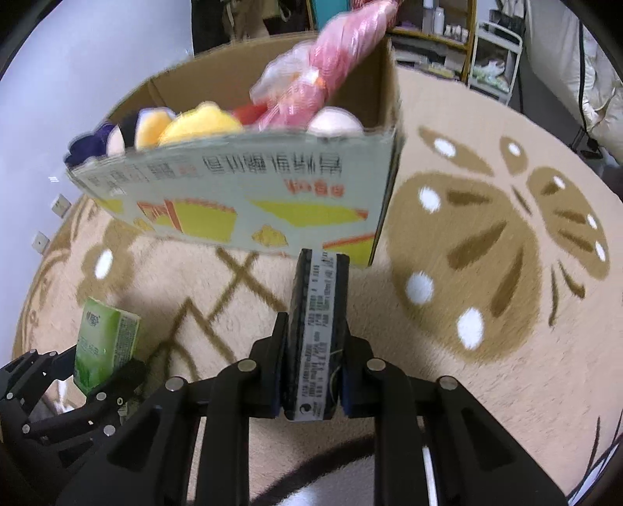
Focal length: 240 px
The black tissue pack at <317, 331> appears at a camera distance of 7.9 cm.
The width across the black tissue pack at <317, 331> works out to 2.0 cm.
